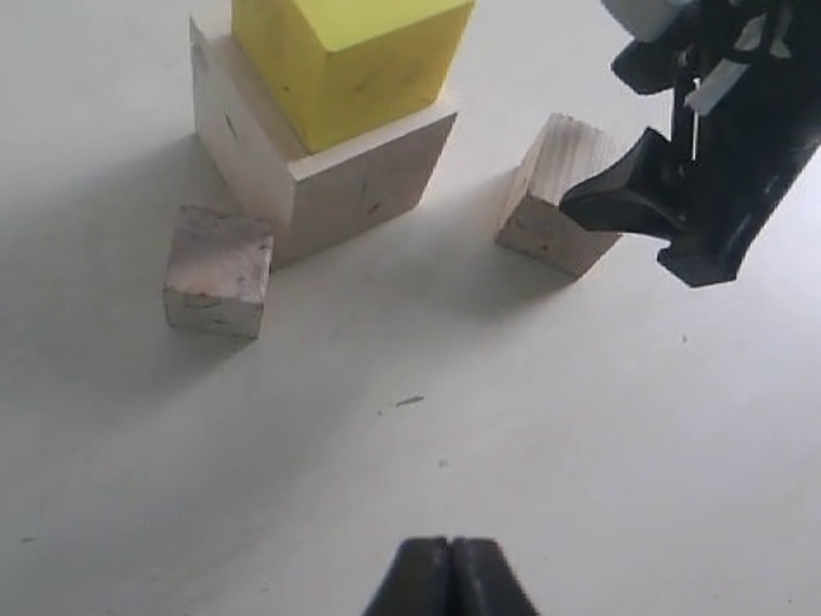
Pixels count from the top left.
- The yellow cube at (345, 64) or the small cube at (216, 283), which one's closer?
- the yellow cube
- Set the gripper width for the small cube at (216, 283): how wide is it?
- about 39 millimetres
- need distance the yellow cube at (345, 64) to the small cube at (216, 283)
- about 106 millimetres
